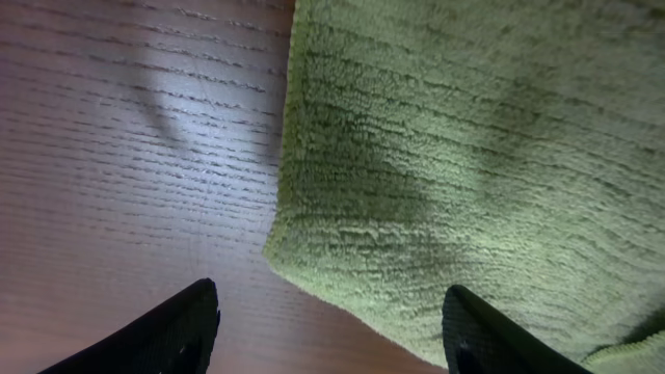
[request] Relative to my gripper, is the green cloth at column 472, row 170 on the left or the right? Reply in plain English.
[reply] Easy: right.
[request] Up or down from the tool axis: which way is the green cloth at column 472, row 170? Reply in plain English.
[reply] Move the gripper up.
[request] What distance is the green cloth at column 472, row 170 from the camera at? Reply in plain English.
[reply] About 11.2 centimeters.
